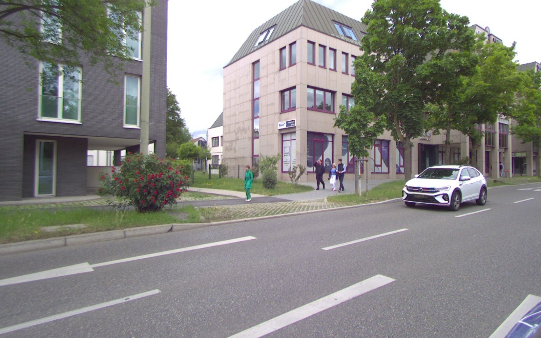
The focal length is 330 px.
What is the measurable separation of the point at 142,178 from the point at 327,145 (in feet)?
62.5

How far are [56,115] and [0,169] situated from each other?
3127 mm

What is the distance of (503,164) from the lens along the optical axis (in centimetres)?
4054

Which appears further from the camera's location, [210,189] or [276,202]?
[210,189]

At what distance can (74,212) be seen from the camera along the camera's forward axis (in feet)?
26.5

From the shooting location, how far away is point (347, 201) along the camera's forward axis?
12850 mm

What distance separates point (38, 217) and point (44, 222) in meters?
0.57

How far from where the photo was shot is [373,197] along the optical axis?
1357cm

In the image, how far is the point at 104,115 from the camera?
1582 cm

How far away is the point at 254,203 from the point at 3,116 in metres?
11.2

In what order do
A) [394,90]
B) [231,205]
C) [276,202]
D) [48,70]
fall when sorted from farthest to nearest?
[394,90] > [276,202] > [231,205] > [48,70]

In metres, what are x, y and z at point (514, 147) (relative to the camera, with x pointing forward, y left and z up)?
(38.57, -28.69, 2.50)

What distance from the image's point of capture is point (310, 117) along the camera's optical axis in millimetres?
24053

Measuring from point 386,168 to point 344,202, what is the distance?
1932cm

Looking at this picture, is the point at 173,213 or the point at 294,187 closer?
the point at 173,213

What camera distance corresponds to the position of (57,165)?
1584cm

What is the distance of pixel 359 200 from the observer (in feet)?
42.7

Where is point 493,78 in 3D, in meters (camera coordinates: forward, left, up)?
(23.55, -16.15, 6.33)

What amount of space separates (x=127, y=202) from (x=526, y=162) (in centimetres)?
5912

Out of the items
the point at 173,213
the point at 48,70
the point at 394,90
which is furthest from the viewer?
the point at 394,90

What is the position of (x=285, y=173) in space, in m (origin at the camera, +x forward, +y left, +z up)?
(25.51, -1.17, -0.37)

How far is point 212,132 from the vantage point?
60375 millimetres

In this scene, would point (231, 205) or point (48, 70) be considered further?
point (231, 205)
